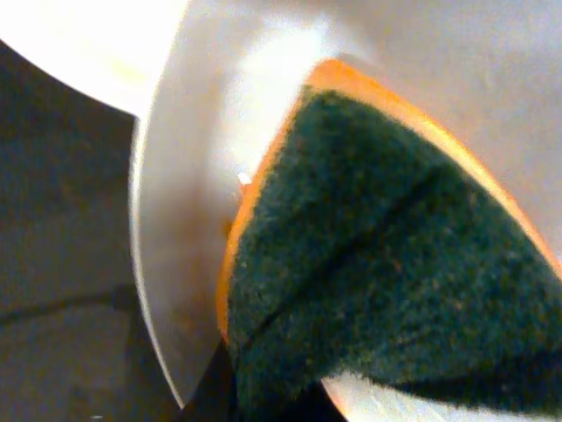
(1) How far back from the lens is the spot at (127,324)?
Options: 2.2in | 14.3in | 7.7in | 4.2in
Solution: 4.2in
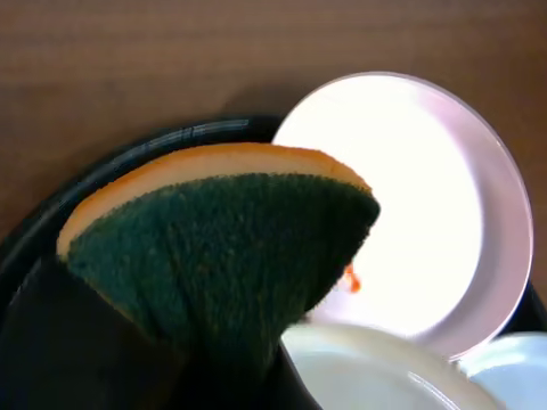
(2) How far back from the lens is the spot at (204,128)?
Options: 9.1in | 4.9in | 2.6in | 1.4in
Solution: 9.1in
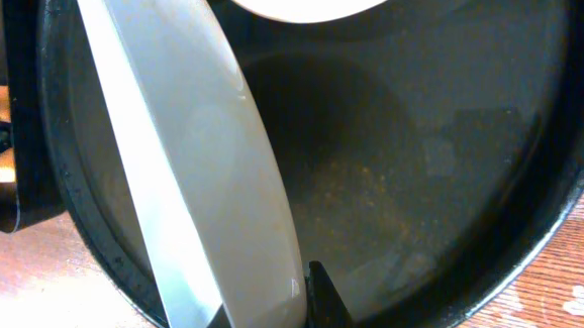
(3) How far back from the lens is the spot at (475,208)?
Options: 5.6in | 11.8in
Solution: 5.6in
